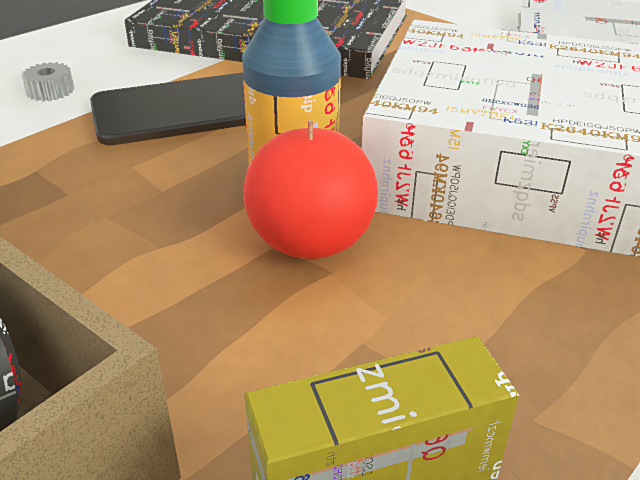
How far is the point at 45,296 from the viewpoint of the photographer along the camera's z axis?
0.265 metres

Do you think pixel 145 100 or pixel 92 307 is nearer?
pixel 92 307

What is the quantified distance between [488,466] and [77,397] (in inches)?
5.39

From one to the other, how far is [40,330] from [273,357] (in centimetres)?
10.7

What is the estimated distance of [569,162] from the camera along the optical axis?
382mm

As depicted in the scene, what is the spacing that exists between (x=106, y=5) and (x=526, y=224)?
2.409 m

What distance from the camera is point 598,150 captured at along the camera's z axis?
0.374 m

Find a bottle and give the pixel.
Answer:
(290, 74)

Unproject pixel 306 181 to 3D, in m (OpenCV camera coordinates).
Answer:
(-0.007, -0.029, 0.358)

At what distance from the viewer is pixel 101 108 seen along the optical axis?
52.5cm

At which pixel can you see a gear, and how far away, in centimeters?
[48, 81], 54.5 centimeters

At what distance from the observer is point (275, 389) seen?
22.2cm

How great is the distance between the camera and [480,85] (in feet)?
1.414

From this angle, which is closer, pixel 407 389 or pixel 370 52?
pixel 407 389

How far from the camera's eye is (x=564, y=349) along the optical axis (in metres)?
0.348

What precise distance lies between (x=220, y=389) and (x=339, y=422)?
12.6cm

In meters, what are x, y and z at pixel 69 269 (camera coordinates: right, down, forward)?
(-0.137, 0.016, 0.393)

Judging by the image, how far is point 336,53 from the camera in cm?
40.8

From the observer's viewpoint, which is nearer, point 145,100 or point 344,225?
point 344,225
